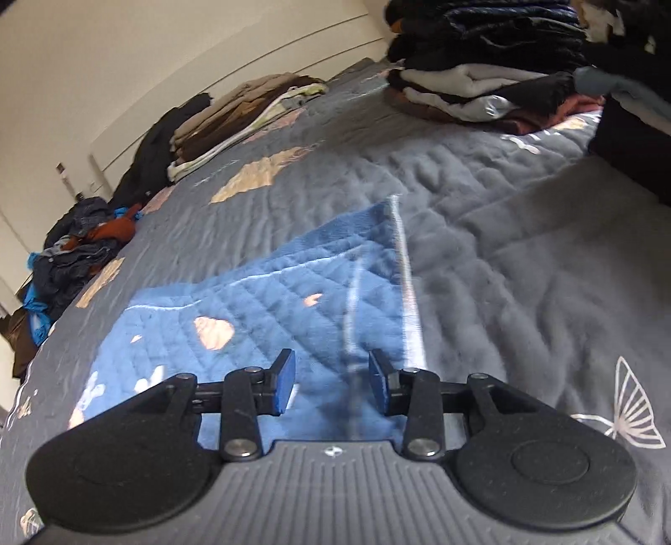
The spot at pixel (267, 328) and the spot at pixel (246, 466): which is further from the camera?
=> The spot at pixel (267, 328) is more distant.
Which of the spot at pixel (246, 245) and the spot at pixel (232, 532) is at the greater distance from the camera?
=> My answer is the spot at pixel (246, 245).
Find the real distance, not the image one, between the spot at pixel (232, 532) and the spot at pixel (246, 245).
=> roughly 37.2 centimetres
How far is the spot at pixel (195, 309) from me, looking through this camera?
=> Estimated at 30.4 centimetres.
Find the distance between the spot at pixel (286, 433) and the camera.
=> Approximately 16.4 centimetres.
Estimate how far from the lens the spot at pixel (419, 55) is.
=> Depth: 41.6 centimetres.
What is the direct line distance between the spot at pixel (267, 328) and the spot at pixel (195, 309)?
=> I get 11.7 centimetres.
